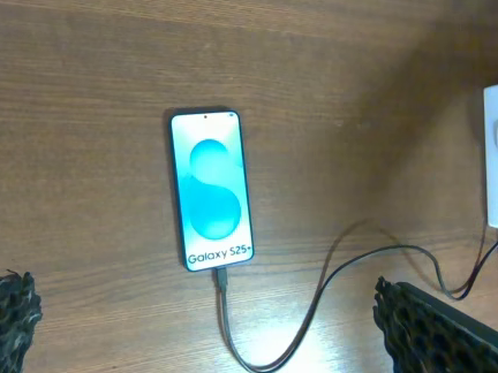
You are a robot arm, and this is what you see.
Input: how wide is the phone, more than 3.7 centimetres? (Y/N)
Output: Y
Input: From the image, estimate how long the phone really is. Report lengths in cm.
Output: 15.7 centimetres.
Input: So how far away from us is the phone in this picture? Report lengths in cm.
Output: Estimated at 38.2 centimetres.
